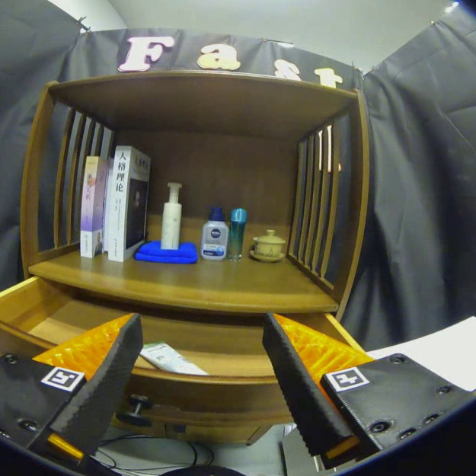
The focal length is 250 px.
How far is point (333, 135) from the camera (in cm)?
42.5
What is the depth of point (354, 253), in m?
0.321
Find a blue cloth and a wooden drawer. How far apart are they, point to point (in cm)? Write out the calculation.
Blue cloth: pixel (150, 253), depth ≈ 53.2 cm
Wooden drawer: pixel (35, 314), depth ≈ 34.2 cm
Difference across the image ≈ 22.0 cm
Depth difference = 53.2 - 34.2 = 19.0 cm
Total distance = √(difference across the image² + depth difference²) = √(22.0² + 19.0²) = 29.1 cm
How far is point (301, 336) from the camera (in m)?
0.107
